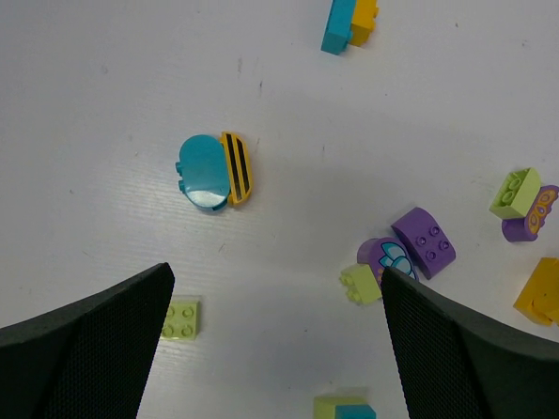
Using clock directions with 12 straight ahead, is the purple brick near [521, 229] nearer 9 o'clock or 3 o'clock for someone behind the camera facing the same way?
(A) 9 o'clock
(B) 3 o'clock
B
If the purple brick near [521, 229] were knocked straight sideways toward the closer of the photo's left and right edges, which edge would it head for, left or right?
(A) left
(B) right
B
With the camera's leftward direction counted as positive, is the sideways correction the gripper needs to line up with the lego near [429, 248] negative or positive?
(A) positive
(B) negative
B
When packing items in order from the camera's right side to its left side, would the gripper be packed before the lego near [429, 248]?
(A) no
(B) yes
A
